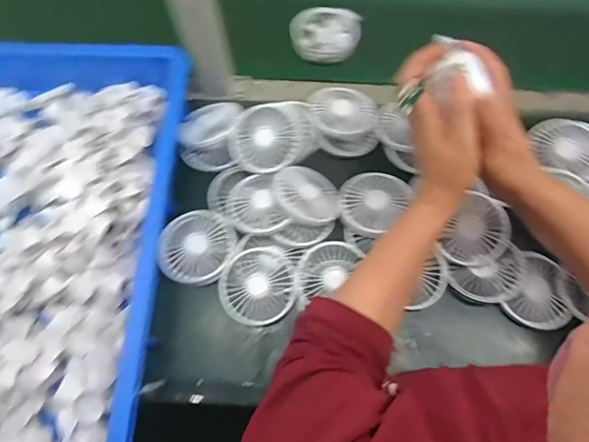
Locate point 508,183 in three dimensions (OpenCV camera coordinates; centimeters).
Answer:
(19.8, -3.5, 37.7)

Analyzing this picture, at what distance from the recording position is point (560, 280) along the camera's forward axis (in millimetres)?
474

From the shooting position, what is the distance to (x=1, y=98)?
1.920 ft

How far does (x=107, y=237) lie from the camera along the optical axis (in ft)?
1.603

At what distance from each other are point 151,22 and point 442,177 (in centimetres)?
52.2

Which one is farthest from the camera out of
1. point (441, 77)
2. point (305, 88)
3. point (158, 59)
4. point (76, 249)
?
point (305, 88)

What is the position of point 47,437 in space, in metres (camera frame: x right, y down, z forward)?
(-0.255, 0.223, 0.425)

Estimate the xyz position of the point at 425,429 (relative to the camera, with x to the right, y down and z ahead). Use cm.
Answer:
(7.0, 11.1, 21.8)

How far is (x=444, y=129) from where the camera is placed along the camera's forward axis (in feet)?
1.203

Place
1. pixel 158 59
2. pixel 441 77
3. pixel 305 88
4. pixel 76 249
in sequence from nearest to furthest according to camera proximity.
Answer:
pixel 441 77 → pixel 76 249 → pixel 158 59 → pixel 305 88

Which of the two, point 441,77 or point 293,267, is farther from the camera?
point 293,267

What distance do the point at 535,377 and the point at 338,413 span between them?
183mm

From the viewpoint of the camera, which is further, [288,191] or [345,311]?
[288,191]

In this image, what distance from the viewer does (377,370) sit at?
1.238ft

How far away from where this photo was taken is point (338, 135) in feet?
1.774

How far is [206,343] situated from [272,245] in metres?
0.155

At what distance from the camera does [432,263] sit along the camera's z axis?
49.1 cm

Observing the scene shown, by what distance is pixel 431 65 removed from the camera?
14.20 inches

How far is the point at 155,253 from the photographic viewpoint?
0.489m

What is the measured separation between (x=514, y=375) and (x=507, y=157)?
0.607ft

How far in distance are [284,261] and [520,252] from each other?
28.5cm

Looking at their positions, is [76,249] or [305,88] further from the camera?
[305,88]

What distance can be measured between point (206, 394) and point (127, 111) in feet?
1.176
